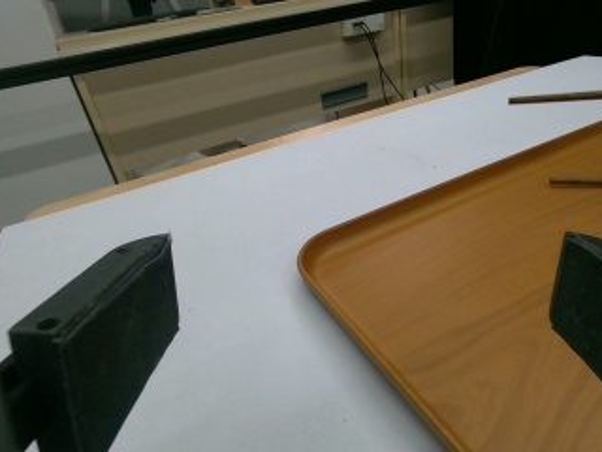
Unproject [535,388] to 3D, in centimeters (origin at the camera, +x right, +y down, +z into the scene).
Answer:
(9.1, 6.4, 15.4)

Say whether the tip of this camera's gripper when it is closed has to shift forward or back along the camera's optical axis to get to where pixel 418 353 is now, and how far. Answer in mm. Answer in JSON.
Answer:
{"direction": "forward", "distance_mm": 68}

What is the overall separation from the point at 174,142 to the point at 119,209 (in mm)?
1088

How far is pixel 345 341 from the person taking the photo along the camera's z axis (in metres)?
0.20

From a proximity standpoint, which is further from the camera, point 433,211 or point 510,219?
point 433,211

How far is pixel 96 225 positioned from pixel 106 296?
1.052ft

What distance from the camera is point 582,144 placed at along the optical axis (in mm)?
335

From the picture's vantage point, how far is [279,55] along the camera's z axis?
1414mm

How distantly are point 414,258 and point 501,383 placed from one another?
92mm

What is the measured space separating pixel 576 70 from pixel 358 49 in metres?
1.07

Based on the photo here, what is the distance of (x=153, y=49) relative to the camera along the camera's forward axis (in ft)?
3.21

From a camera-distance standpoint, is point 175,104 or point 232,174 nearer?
point 232,174

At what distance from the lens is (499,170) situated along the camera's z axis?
30.8 cm

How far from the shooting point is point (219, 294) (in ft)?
0.80

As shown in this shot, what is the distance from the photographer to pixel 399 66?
63.36 inches

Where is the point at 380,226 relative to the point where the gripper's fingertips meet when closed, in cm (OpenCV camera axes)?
(3.9, -0.6, 16.1)

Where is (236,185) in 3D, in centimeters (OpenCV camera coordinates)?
(-6.1, -3.8, 38.6)

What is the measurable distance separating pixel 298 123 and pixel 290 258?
4.436 ft

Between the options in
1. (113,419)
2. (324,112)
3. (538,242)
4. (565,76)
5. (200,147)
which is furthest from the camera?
(324,112)

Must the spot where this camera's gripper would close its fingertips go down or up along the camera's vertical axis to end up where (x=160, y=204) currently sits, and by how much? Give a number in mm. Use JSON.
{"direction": "up", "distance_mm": 26}

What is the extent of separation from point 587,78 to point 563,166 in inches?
11.83

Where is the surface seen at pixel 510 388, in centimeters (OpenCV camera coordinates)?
(8.3, 6.4, 15.7)

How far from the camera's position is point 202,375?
0.19m

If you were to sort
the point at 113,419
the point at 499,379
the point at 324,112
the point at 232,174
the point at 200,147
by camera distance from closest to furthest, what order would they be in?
the point at 113,419
the point at 499,379
the point at 232,174
the point at 200,147
the point at 324,112

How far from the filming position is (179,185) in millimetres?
407

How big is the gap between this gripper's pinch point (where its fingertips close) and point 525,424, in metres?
0.10

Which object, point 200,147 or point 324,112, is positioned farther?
point 324,112
